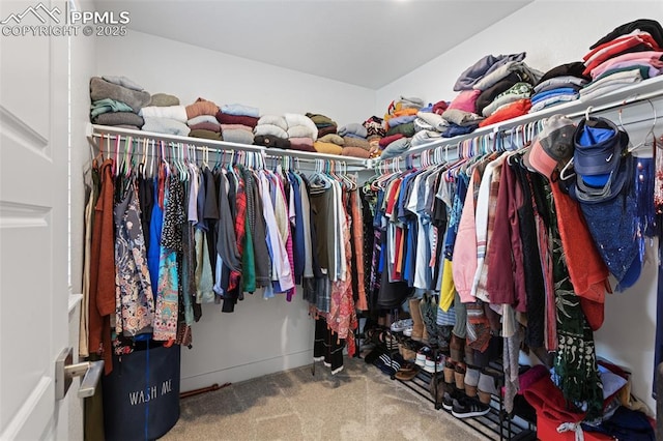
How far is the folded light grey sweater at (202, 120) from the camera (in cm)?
211.7
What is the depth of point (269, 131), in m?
2.305
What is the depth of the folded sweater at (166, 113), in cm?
203.3
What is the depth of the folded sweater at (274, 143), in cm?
227.1
